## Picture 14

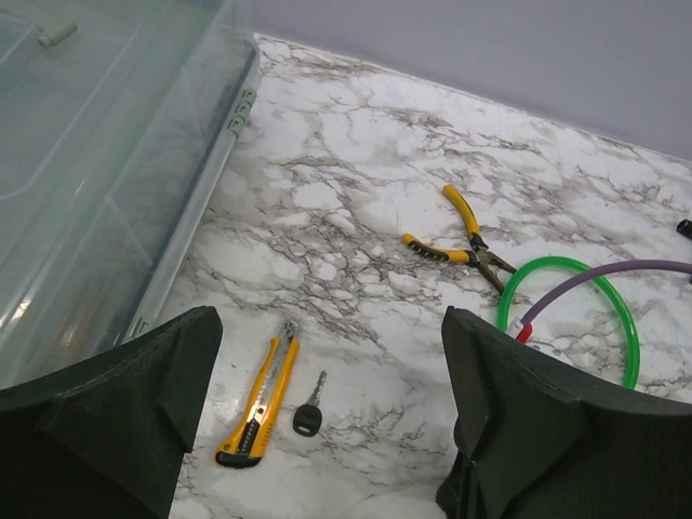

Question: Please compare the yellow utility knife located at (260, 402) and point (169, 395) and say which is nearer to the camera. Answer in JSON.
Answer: {"value": "point (169, 395)"}

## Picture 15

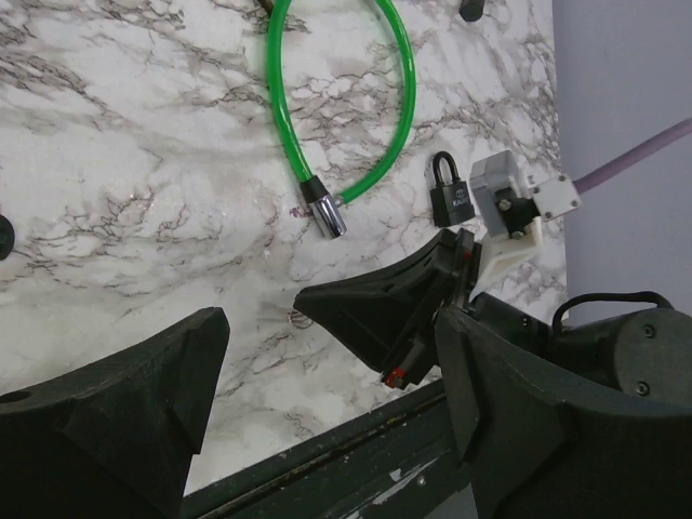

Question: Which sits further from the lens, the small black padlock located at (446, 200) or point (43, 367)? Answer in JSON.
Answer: {"value": "small black padlock located at (446, 200)"}

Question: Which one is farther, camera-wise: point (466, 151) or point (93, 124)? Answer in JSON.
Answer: {"value": "point (466, 151)"}

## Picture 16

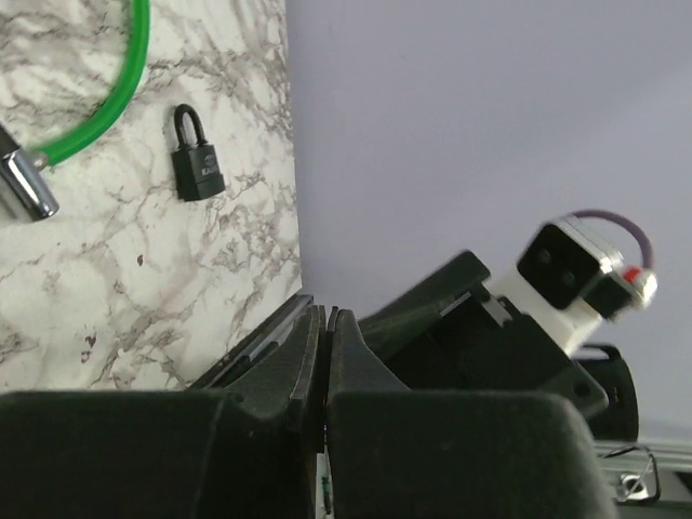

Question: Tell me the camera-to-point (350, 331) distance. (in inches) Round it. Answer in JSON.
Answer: {"value_in": 5}

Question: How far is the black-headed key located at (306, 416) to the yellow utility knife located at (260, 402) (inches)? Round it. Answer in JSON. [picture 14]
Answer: {"value_in": 2}

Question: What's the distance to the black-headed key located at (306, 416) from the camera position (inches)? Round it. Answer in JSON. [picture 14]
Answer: {"value_in": 16}

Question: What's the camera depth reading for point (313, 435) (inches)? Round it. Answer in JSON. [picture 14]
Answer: {"value_in": 16}

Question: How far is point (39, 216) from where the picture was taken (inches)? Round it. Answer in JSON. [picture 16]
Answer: {"value_in": 9}

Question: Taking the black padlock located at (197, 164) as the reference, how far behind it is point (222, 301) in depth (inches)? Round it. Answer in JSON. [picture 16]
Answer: {"value_in": 4}

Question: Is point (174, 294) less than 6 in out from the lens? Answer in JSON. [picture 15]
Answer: {"value": false}

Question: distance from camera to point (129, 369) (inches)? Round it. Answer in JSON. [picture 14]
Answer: {"value_in": 4}

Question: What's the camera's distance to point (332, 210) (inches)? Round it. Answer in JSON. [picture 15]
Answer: {"value_in": 15}

